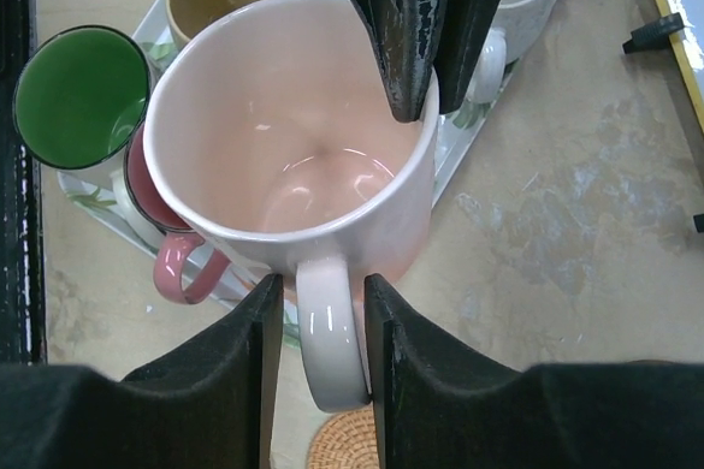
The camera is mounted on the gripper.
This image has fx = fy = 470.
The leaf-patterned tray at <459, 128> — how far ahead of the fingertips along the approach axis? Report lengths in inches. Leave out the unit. 8.8
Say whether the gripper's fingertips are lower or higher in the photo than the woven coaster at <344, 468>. higher
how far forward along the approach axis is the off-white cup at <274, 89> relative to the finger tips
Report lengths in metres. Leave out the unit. 0.072
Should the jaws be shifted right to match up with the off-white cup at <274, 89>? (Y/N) N
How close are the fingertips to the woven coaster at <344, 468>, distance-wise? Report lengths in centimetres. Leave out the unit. 25.6
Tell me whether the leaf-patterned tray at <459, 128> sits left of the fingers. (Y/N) N
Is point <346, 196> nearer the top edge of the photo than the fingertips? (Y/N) Y
